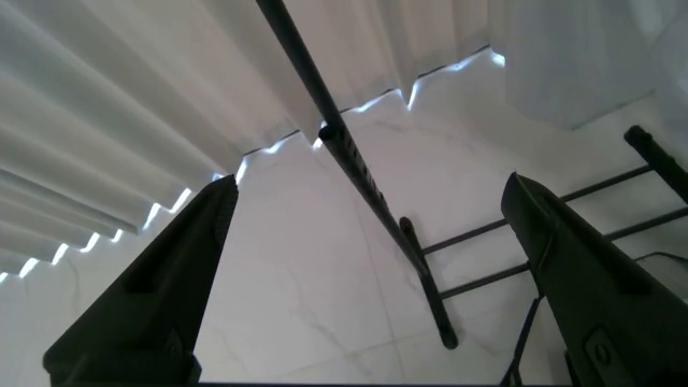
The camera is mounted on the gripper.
- Estimate the true distance between the point at x=220, y=320 and the point at x=80, y=91. (in cm)
- 87 cm
- From the point at x=347, y=231, how far is the point at x=211, y=113, in cm?
- 67 cm
- How far apart, point to point, are the point at x=311, y=295 and the point at x=450, y=301, in cm?
- 45 cm
- What depth would a depth sensor at the camera report for the point at x=211, y=113, in cm?
- 131 cm
- Which is nearest the camera out of the point at x=347, y=231 and the point at x=450, y=301?
- The point at x=450, y=301
- Distance of the point at x=311, y=295 from camera < 56 cm?
- No
- Depth to the point at x=441, y=99, please. (in cm)
- 135 cm
- Estimate depth: the point at x=80, y=91. (in cm)
- 107 cm
